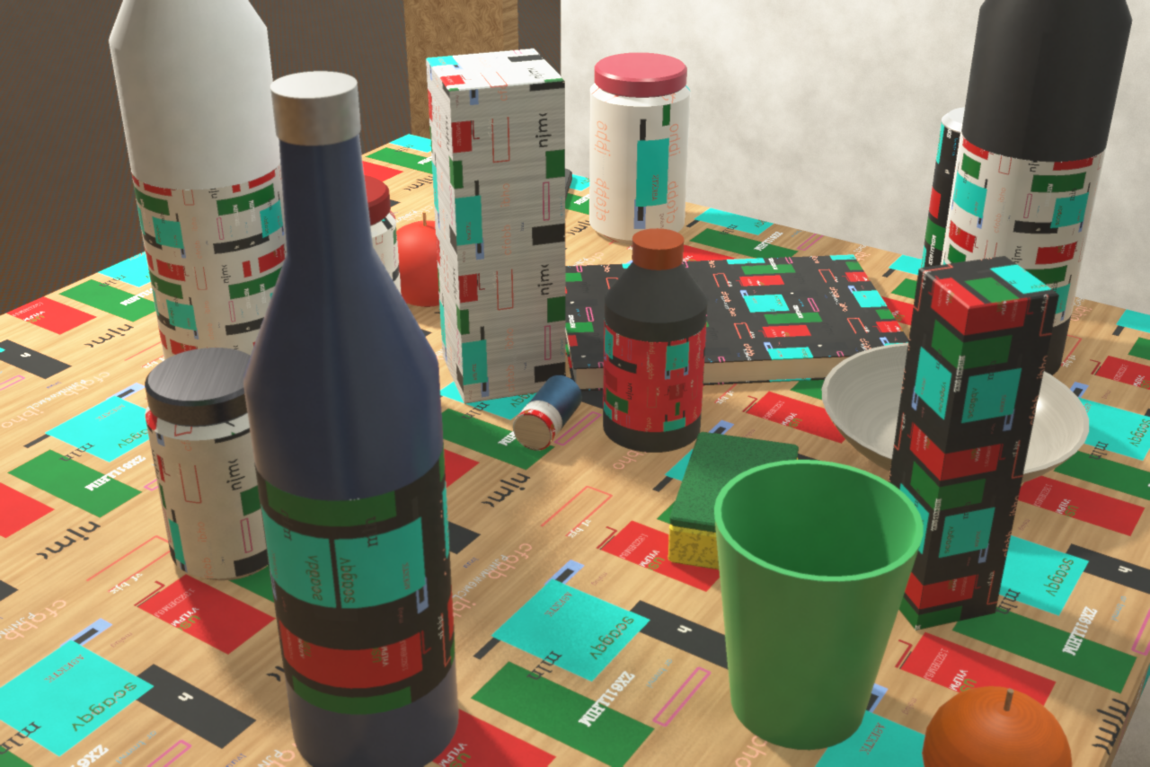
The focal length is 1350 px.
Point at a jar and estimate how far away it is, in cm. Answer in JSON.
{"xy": [206, 463], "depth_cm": 67.0}
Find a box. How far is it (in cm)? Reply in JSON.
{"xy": [968, 427], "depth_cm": 62.2}
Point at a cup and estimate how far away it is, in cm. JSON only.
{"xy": [805, 621], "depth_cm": 56.0}
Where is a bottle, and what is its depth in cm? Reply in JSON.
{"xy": [349, 462], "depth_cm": 50.9}
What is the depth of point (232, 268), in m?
0.81
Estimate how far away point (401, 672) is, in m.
0.57
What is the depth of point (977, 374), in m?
0.61
